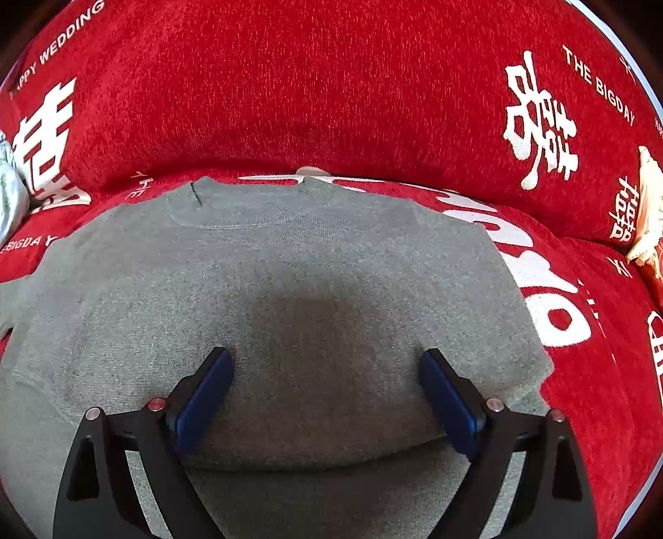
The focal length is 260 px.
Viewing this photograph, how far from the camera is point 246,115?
21.4 centimetres

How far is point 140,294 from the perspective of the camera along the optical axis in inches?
5.41

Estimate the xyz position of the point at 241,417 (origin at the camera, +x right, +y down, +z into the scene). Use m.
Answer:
(-0.035, 0.057, 0.093)

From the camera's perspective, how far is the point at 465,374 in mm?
107

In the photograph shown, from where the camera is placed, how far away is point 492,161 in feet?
0.768

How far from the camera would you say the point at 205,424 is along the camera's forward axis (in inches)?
2.95

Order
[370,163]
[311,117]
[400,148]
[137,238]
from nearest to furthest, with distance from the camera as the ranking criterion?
[137,238] < [311,117] < [400,148] < [370,163]

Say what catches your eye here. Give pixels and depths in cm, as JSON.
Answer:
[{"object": "small grey knit sweater", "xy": [290, 298], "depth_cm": 14.3}, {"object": "red sofa cover", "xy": [331, 83], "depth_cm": 19.4}]

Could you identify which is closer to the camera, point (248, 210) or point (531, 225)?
point (248, 210)

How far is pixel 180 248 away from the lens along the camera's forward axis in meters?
0.170

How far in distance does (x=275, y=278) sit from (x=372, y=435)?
0.104 metres

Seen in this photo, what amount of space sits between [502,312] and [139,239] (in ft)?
0.926

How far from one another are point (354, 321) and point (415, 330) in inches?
1.33

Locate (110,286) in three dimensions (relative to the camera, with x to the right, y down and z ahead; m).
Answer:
(-0.159, 0.003, 0.139)

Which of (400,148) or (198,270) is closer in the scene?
(198,270)

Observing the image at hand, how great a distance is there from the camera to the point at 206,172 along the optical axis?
0.920 feet

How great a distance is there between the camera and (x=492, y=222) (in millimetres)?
256
